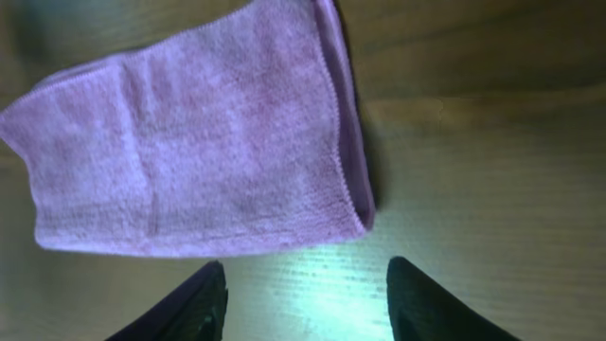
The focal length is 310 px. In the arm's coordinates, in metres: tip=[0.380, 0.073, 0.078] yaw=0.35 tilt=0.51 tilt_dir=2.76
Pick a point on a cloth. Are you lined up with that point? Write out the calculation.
Cloth: pixel (186, 141)
Where the gripper would land: (348, 229)
Error right in the picture ~ -0.119 m
Error up in the picture ~ 0.042 m
Picture right, in the arm's axes = (cos(yaw), sin(yaw)) = (cos(0.35), sin(0.35)) = (0.939, 0.343)
Picture up, in the arm's axes = (-sin(yaw), cos(yaw)) = (-0.343, 0.939)
Move = error right * picture right + error up * picture up = -0.119 * (0.939, 0.343) + 0.042 * (-0.343, 0.939) = (-0.126, -0.001) m
New position = tip + move = (0.380, 0.073) + (-0.126, -0.001) = (0.254, 0.072) m
Length of the move = sqrt((-0.126)**2 + (-0.001)**2) = 0.126 m
Lined up (within 0.02 m)? 0.126 >= 0.02, so no
